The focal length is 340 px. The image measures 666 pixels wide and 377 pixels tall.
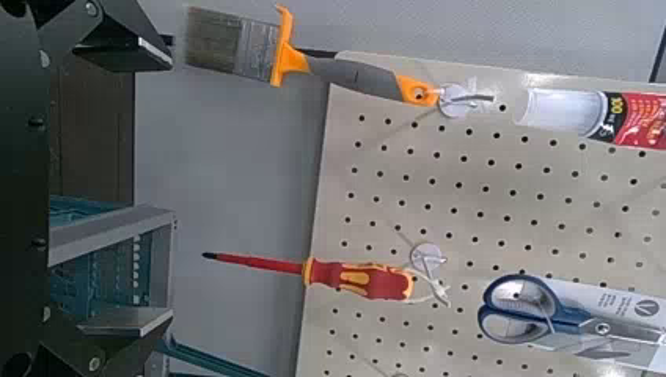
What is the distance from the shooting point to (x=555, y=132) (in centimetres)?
35.3

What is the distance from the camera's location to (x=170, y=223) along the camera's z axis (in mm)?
298

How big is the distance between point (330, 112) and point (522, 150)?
209 mm

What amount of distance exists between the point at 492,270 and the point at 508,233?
4.7 cm

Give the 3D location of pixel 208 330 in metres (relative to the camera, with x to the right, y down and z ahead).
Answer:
(-0.182, 0.199, 0.487)

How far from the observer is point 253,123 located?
425mm

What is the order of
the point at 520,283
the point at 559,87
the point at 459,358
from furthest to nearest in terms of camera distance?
the point at 459,358 → the point at 559,87 → the point at 520,283

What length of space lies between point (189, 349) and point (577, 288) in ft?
1.166

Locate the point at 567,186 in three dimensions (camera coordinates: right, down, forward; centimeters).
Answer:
(24.7, -0.7, 36.0)

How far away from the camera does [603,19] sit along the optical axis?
342 millimetres

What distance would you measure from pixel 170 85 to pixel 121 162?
4.83 inches

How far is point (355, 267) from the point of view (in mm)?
312

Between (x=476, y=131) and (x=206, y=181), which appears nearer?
(x=476, y=131)

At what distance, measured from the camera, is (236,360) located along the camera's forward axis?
490 mm

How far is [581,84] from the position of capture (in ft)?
1.118

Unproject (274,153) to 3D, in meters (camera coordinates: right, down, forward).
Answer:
(-0.077, -0.050, 0.429)

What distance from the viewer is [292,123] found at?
0.419m

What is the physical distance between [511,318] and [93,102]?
52.4 centimetres

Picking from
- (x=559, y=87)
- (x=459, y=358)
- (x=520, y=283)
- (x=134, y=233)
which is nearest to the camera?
(x=134, y=233)

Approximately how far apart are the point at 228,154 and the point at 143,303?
200 millimetres

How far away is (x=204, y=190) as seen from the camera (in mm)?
450

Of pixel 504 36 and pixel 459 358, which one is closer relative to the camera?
pixel 504 36

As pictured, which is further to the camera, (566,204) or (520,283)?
(566,204)
